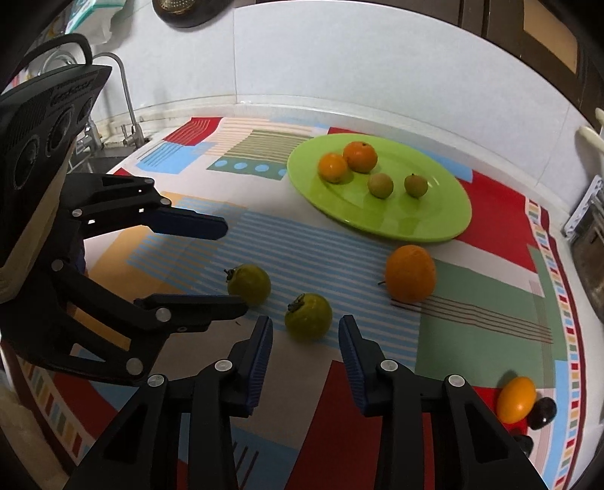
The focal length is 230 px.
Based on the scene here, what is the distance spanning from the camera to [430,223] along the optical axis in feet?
0.64

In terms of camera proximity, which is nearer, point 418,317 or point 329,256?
point 418,317

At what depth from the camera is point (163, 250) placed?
178 mm

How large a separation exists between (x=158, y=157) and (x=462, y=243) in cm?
43.0

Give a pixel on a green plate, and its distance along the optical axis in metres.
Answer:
(415, 229), 0.183 metres

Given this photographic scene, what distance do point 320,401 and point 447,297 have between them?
4.91 inches

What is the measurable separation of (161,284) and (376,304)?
16.3 cm

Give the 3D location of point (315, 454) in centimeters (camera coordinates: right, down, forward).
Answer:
(0.5, 10.7, 9.4)

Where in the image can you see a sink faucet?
[125, 94]

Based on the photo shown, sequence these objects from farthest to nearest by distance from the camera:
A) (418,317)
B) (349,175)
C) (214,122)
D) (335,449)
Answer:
1. (214,122)
2. (349,175)
3. (418,317)
4. (335,449)

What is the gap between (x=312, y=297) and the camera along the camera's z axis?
13.0 cm

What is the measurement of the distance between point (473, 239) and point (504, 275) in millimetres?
53

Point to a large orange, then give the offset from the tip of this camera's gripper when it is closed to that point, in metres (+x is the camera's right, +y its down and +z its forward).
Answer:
[410,273], offset (0.066, -0.028, 0.008)

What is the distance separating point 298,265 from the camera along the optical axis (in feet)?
0.57

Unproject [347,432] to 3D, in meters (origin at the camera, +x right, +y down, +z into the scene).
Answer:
(0.024, 0.098, 0.103)

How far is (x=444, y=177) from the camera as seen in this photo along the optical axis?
25.0 cm

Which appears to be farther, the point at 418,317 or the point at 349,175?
the point at 349,175

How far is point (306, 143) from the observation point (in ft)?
0.89

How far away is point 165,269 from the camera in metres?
0.17

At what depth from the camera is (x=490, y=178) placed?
0.908ft

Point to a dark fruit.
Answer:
[546, 411]
